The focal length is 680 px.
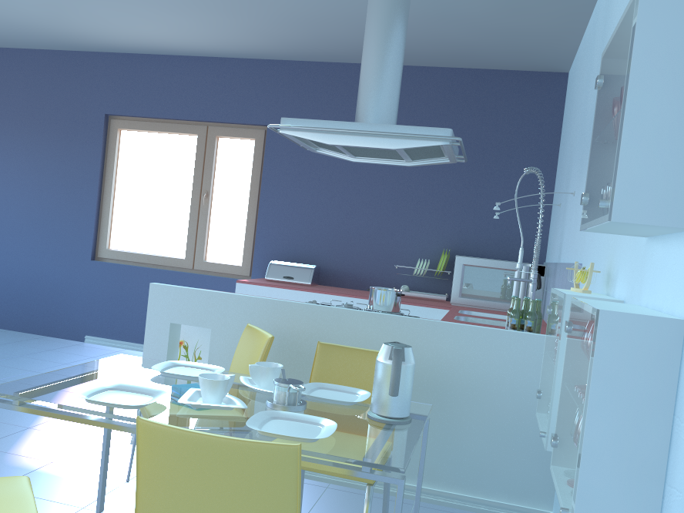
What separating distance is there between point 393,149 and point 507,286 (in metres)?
2.00

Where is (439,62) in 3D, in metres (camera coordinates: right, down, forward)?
(0.72, -1.43, 5.09)

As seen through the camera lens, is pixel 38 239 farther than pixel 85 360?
Yes

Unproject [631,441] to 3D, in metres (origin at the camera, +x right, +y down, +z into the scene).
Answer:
(0.55, 0.35, 1.31)

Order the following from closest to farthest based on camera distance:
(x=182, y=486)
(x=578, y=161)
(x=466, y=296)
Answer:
(x=182, y=486)
(x=578, y=161)
(x=466, y=296)

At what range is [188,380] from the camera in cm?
223

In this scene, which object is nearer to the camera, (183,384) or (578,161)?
(183,384)

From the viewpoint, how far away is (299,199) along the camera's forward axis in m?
5.44

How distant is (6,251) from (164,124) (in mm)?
1863

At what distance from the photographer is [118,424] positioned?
5.83 ft

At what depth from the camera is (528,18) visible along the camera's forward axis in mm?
4001

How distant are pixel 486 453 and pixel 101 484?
1.59 metres

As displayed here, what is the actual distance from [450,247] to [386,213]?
558 millimetres

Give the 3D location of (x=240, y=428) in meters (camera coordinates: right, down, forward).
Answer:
(-0.26, 0.44, 1.75)

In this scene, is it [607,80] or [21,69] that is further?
[21,69]

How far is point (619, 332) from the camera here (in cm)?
132

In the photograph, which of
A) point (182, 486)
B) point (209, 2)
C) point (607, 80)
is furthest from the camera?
point (209, 2)

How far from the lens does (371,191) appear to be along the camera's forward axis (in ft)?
17.4

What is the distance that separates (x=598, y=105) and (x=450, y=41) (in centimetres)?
307

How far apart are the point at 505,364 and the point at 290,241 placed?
281cm

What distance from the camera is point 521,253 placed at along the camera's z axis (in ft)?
13.4

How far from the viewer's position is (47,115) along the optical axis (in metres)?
5.94

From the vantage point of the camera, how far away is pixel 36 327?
5.95m
